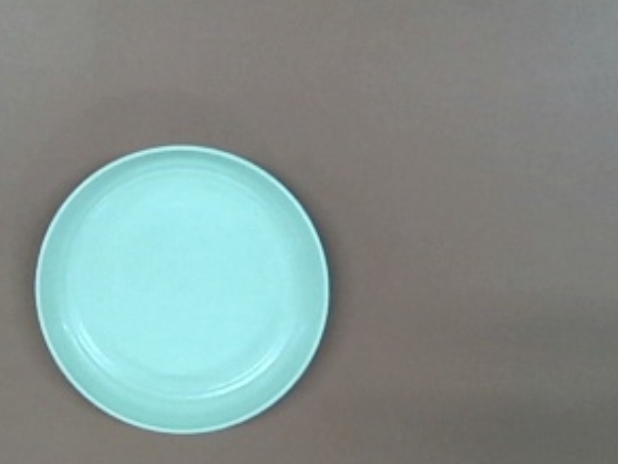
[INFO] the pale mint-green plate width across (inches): 7.7
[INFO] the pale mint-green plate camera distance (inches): 22.4
